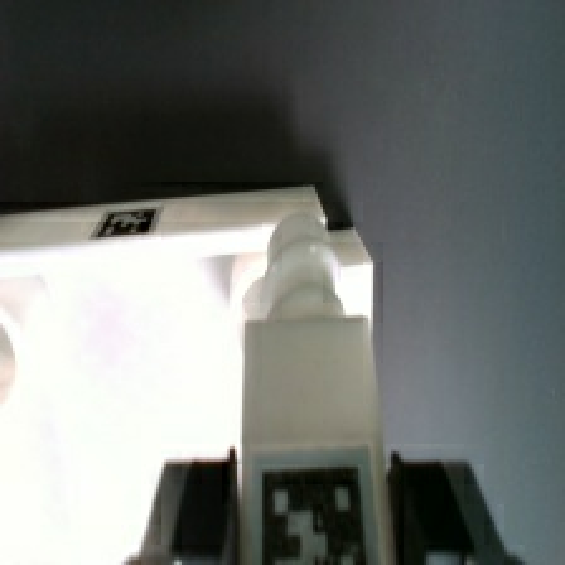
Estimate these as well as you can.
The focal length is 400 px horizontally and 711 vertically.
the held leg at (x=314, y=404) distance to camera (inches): 3
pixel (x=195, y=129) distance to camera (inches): 7
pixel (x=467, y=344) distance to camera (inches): 8
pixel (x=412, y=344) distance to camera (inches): 8
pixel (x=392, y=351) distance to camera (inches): 8
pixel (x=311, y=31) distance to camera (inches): 7
